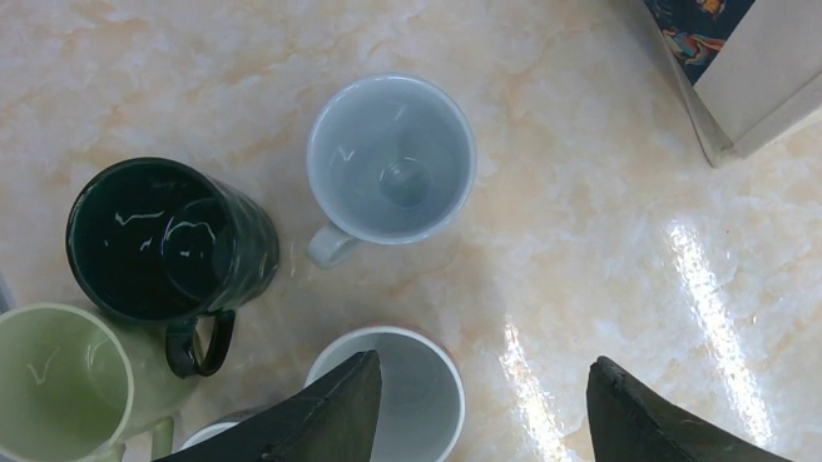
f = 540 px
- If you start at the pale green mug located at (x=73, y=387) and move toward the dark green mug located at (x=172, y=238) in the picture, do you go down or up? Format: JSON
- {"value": "up"}
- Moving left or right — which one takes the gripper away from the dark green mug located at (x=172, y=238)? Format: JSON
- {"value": "right"}
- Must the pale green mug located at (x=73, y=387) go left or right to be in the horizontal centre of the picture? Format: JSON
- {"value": "right"}
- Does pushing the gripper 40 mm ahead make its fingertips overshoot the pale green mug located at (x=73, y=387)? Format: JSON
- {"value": false}
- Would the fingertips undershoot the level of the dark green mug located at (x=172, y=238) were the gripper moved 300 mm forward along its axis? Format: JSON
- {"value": false}
